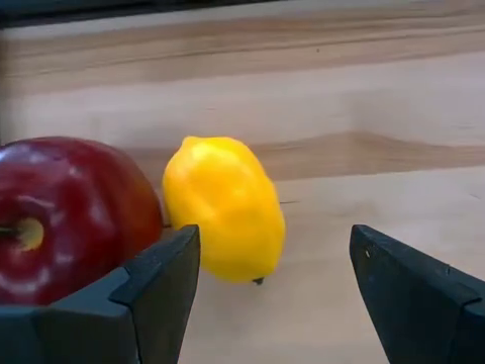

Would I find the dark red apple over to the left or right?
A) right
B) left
B

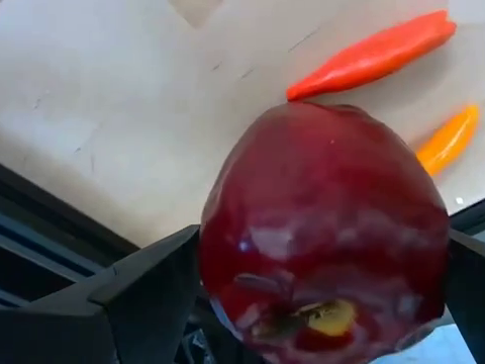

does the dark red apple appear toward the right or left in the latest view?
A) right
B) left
A

